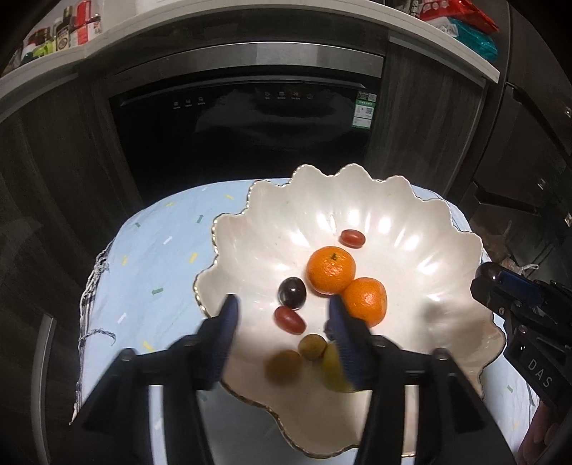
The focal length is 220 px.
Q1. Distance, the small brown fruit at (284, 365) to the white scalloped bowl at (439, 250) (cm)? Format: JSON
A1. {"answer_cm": 21.1}

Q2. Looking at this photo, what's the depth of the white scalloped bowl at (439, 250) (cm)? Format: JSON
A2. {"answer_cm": 21.0}

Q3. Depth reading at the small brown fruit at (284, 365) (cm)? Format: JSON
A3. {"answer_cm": 15.3}

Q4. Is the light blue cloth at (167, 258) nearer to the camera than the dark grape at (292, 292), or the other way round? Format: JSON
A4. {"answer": "dark grape"}

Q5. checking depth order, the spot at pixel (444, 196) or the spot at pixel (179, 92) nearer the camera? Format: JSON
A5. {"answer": "spot at pixel (179, 92)"}

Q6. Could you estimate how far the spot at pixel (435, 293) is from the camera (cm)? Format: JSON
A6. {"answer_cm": 19.6}

